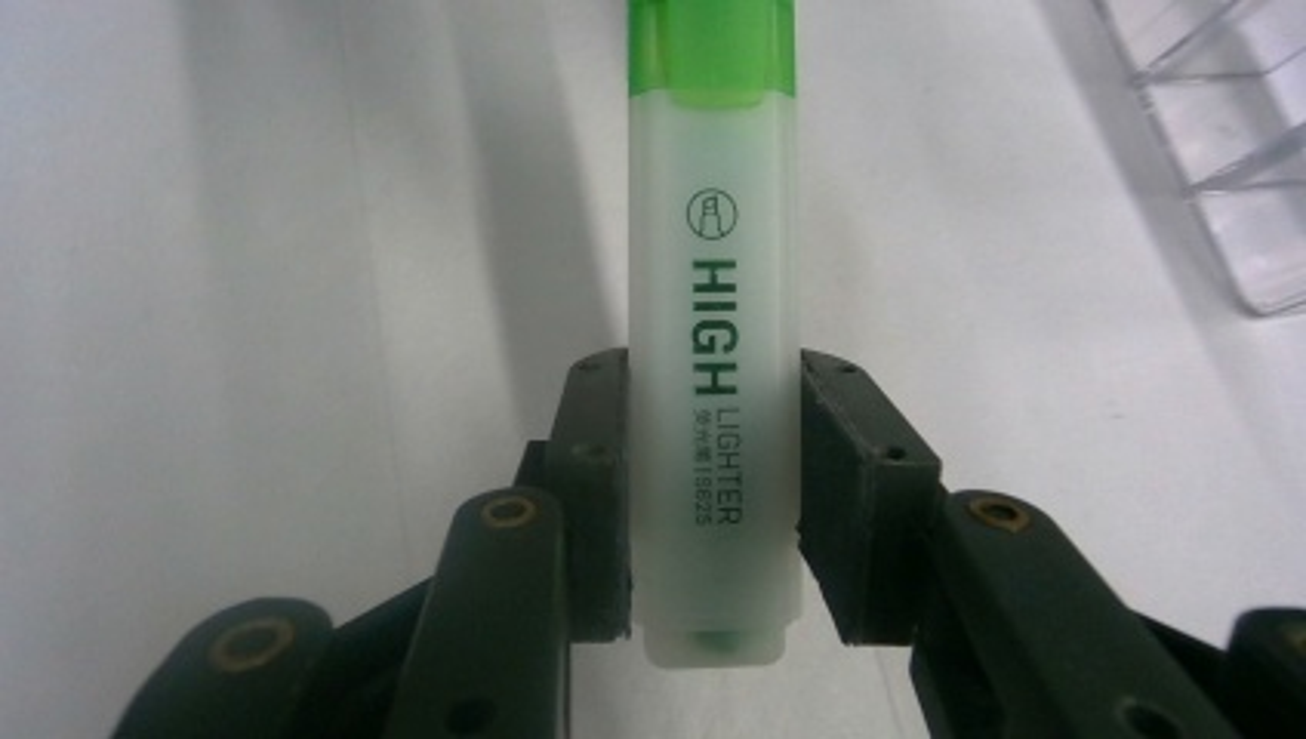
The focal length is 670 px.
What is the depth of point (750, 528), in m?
0.080
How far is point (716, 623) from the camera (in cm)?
8.0
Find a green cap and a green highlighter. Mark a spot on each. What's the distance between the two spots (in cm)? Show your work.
Green cap: pixel (709, 44), depth ≈ 7.9 cm
Green highlighter: pixel (713, 269), depth ≈ 8.1 cm
Difference in the image plane ≈ 2.6 cm
Depth difference = 8.1 − 7.9 = 0.2 cm
Total distance = √(difference in the image plane² + depth difference²) = √(2.6² + 0.2²) = 2.6 cm
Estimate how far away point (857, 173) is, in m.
0.184
